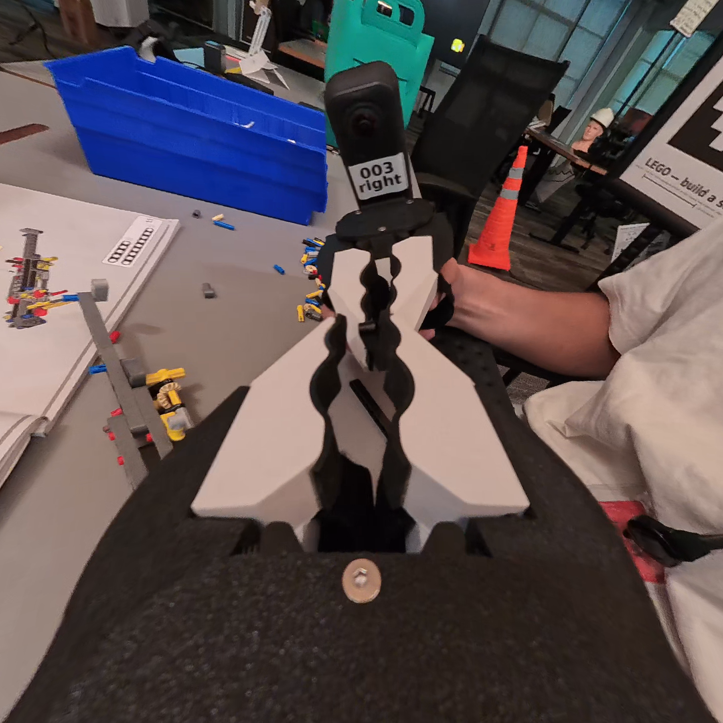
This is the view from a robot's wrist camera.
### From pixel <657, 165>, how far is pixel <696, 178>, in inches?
Going straight from pixel <657, 165> to pixel <696, 178> covers 2.6 in.

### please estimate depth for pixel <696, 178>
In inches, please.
The depth of pixel <696, 178> is 19.3 in.

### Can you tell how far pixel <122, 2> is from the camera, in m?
From the viewpoint of this photo, pixel <122, 2> is 3.461 m away.

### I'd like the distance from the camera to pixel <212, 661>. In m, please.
From where the picture was taken, pixel <212, 661> is about 0.043 m away.

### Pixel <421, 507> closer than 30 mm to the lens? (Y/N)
N.

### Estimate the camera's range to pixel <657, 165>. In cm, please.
Pixel <657, 165> has a depth from the camera of 52.9 cm.

